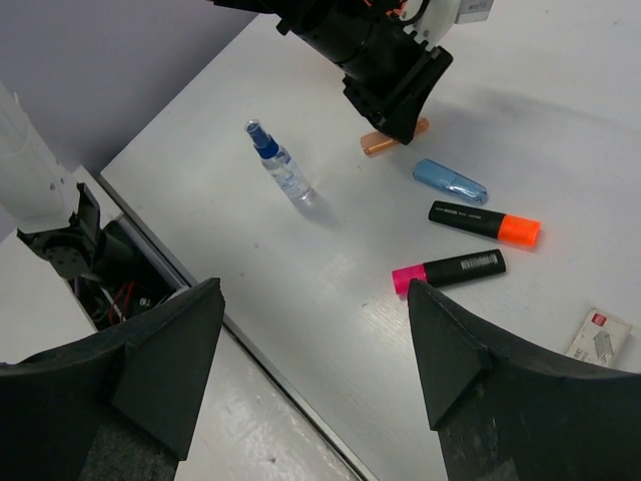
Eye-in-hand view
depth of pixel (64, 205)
Pixel (64, 205) sits about 39.9 cm away.
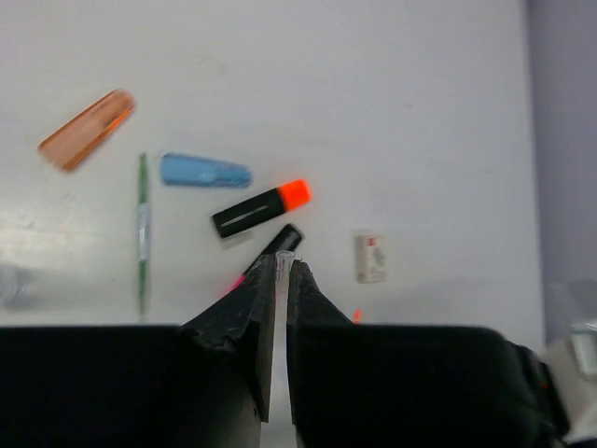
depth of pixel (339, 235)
Pixel (339, 235) sits about 41.4 cm away.
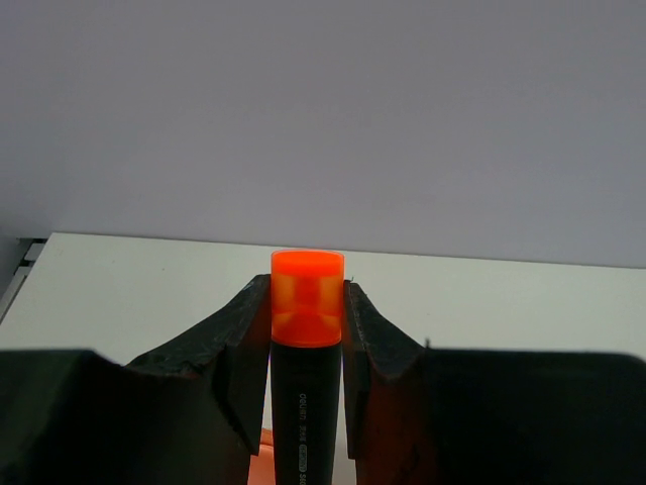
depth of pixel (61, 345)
Pixel (61, 345) sits about 35.2 cm away.
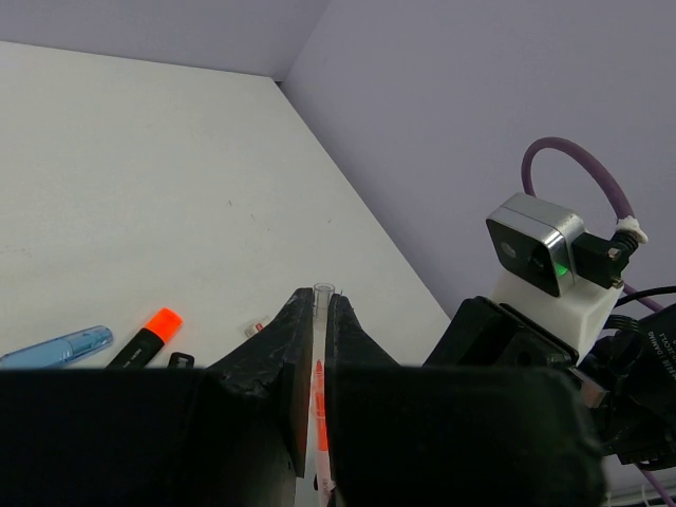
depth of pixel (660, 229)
Pixel (660, 229) sits about 56.2 cm away.
